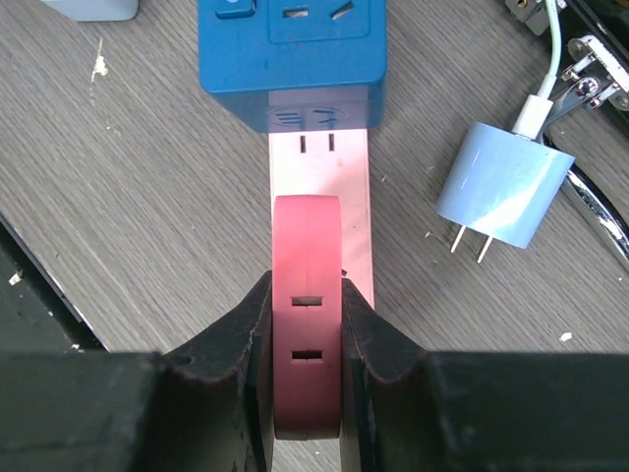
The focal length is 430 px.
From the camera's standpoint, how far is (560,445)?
0.097 ft

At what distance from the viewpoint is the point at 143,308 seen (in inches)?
9.09

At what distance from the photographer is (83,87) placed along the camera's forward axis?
9.22 inches

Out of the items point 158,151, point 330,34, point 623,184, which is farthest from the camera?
point 158,151

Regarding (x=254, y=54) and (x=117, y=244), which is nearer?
(x=254, y=54)

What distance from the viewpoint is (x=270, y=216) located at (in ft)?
0.72

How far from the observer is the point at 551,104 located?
17.7 cm

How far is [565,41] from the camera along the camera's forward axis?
175mm

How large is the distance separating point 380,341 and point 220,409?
0.125ft

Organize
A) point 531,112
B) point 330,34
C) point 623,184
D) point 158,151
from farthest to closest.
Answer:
point 158,151 > point 623,184 > point 531,112 > point 330,34

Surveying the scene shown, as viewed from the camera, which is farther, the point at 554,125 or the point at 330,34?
the point at 554,125

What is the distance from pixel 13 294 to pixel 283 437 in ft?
0.70

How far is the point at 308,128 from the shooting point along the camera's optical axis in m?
0.18

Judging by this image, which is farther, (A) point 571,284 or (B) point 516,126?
(A) point 571,284

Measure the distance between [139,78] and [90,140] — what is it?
43mm

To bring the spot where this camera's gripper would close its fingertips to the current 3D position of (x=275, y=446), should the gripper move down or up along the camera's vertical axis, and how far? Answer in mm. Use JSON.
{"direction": "down", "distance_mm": 93}

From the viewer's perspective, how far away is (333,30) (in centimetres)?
12.7

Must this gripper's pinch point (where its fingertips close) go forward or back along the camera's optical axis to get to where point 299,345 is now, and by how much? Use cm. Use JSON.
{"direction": "back", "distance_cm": 5.1}

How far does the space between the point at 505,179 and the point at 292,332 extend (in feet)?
0.39

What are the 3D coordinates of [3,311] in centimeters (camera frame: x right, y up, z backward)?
(-17.8, -4.3, -24.1)

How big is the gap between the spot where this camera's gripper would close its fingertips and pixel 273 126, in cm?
6.9

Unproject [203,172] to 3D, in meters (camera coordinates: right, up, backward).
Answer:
(-0.058, 0.033, -0.225)

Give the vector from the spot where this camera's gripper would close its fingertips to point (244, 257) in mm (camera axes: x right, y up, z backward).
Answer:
(-34, 6, -73)

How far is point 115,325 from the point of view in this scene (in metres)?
0.23

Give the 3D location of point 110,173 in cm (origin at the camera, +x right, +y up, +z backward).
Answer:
(-11.2, 3.4, -23.3)

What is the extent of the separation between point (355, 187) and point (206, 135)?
3.52 inches

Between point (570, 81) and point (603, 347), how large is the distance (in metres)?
0.12
